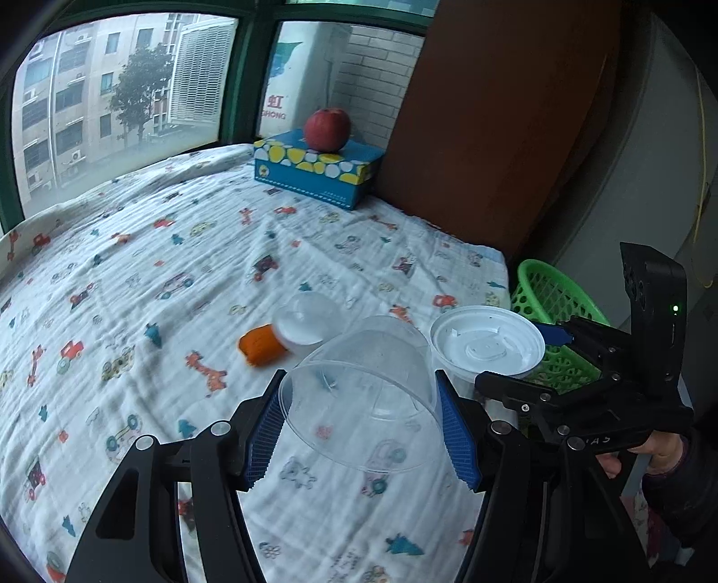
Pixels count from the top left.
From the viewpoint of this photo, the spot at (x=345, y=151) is 17.9 inches away.
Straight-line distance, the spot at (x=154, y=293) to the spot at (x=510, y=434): 13.1 inches.
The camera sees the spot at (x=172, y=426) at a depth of 6.6 inches.
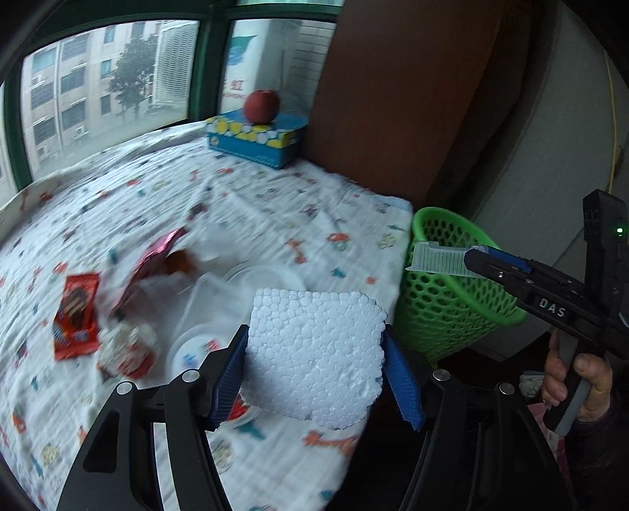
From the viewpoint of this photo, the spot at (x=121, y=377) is 6.4 inches away.
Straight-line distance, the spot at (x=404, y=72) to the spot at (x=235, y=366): 19.8 inches.
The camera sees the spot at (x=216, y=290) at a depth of 8.3 inches.
